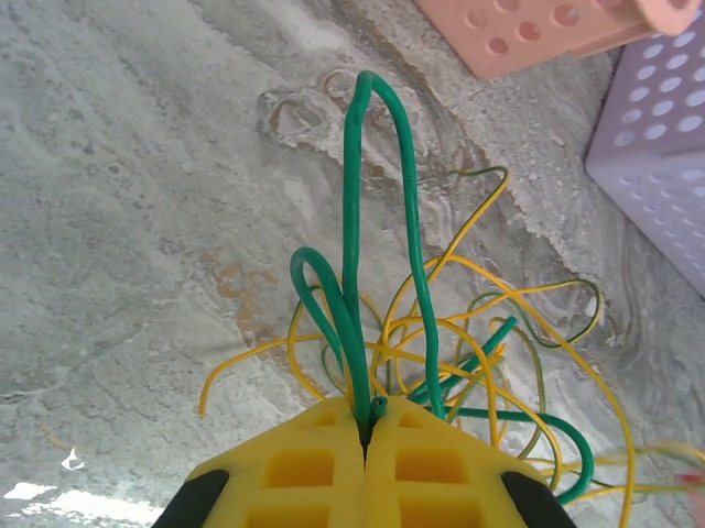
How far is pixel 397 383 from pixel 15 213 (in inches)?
5.72

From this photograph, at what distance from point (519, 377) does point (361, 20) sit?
186mm

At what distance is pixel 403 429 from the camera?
0.251 feet

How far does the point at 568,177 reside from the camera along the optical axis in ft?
0.793

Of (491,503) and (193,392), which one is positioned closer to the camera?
(491,503)

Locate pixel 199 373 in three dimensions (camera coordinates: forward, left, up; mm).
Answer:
(144, 53, -36)

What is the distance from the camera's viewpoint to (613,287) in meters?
0.268

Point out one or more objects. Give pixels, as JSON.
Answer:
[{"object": "green cable", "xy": [353, 220]}]

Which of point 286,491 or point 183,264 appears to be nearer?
point 286,491

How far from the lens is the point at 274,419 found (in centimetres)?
15.8

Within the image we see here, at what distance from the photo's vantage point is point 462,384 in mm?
204

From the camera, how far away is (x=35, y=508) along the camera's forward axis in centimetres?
12.2

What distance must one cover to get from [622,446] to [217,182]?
0.299m

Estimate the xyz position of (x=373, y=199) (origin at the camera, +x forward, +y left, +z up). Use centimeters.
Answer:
(17.6, -0.7, 2.7)

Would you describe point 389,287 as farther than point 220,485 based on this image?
Yes

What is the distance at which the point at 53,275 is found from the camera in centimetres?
12.2

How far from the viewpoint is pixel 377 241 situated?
0.178 meters

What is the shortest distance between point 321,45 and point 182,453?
0.153 m
